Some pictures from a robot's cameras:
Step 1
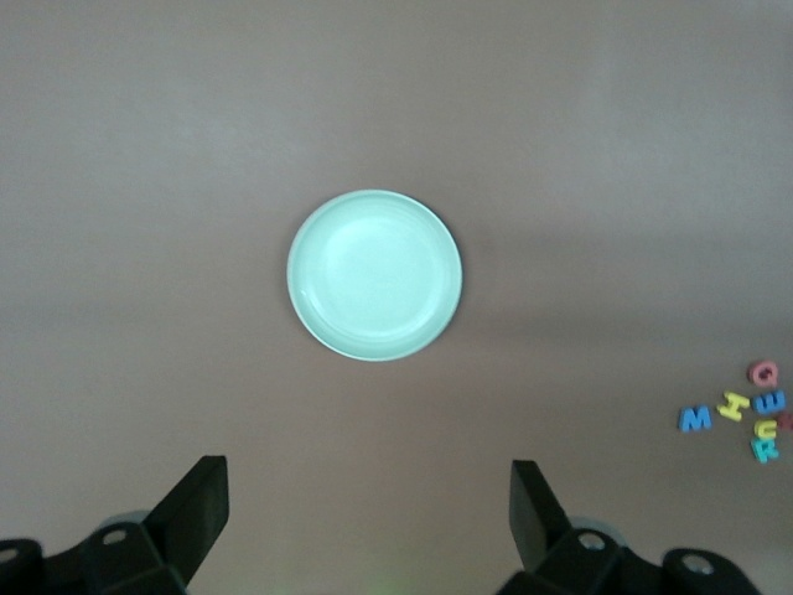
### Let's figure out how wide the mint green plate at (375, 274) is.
It's about 8.0 inches across.

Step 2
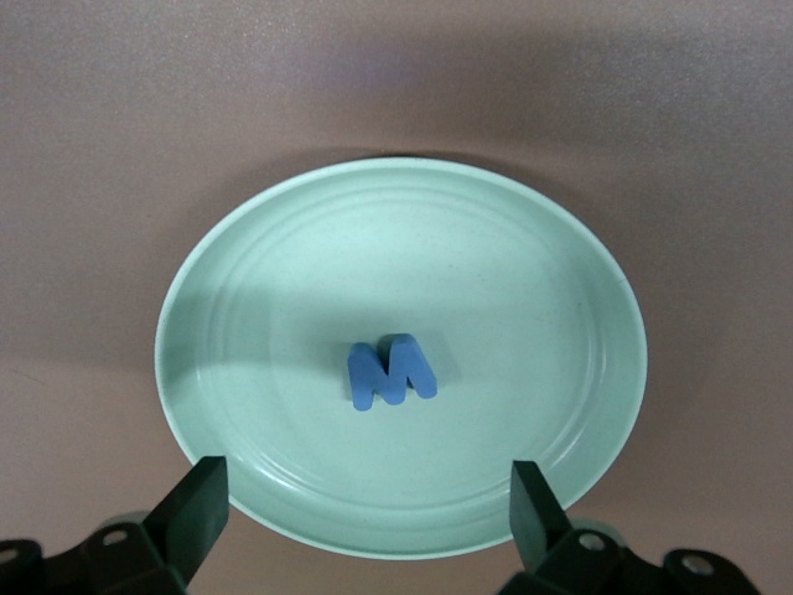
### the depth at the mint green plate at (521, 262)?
Maybe 7.6 inches.

